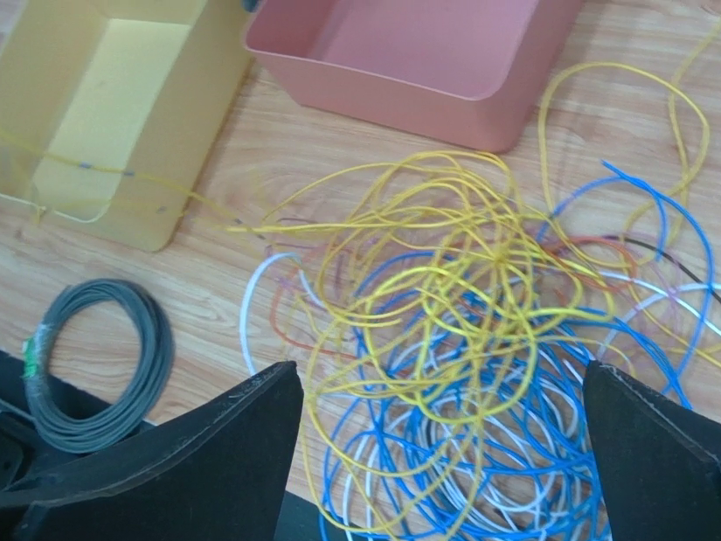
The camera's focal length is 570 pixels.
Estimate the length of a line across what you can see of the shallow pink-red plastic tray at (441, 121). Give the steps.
Actual size ≈ 18.0 cm
Edge pixels: (273, 76), (548, 76)
Size in the image = 548 − 273 = 275 px
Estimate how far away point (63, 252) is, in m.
0.439
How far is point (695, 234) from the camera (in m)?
0.304
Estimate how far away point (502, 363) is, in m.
0.311
